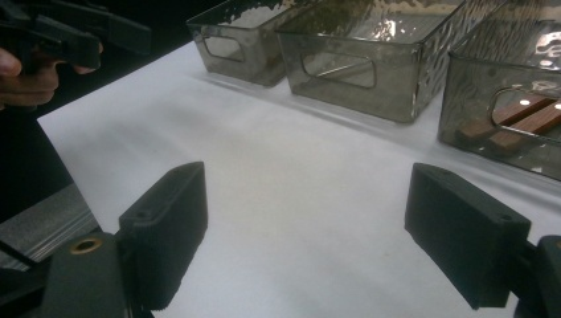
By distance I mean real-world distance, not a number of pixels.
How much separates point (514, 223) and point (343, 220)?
0.487ft

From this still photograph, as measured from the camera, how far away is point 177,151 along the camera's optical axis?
0.31 m

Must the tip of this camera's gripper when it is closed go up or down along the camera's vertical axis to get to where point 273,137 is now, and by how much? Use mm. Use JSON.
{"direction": "up", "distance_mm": 29}

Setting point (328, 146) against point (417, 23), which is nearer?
point (328, 146)

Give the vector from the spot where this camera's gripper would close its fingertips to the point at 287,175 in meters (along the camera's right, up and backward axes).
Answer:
(-0.002, -0.008, -0.139)

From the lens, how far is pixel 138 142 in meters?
0.35

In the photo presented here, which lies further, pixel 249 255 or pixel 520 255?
pixel 249 255

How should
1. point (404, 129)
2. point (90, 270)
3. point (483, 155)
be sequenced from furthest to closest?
point (404, 129)
point (483, 155)
point (90, 270)

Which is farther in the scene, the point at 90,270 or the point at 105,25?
the point at 105,25

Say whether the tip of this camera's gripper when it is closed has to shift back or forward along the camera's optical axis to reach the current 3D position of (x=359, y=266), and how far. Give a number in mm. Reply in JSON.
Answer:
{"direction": "forward", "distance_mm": 68}

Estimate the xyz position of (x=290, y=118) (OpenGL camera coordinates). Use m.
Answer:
(0.011, 0.044, -0.312)

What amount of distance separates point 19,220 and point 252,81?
141.5 centimetres

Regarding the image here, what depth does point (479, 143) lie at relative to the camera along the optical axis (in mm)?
214

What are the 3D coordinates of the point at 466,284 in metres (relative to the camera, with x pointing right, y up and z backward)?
(0.047, -0.032, -0.072)

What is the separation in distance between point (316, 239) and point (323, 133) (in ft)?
0.38

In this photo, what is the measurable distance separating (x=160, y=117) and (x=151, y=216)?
0.34 meters

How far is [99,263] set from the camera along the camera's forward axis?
0.06 metres

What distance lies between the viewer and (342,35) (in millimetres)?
387

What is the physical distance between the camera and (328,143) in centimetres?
27.1

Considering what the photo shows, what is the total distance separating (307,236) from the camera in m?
0.20

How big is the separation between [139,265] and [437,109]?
0.925 feet

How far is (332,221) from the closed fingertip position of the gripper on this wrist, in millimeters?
108

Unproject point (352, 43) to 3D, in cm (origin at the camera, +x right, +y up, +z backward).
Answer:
(6.2, 9.8, -24.4)

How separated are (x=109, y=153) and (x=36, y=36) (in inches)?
6.50

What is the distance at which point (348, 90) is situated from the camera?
282 millimetres

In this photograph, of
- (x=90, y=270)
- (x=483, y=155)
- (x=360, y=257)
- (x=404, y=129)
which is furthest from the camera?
(x=404, y=129)

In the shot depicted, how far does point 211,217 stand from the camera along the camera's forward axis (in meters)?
0.24
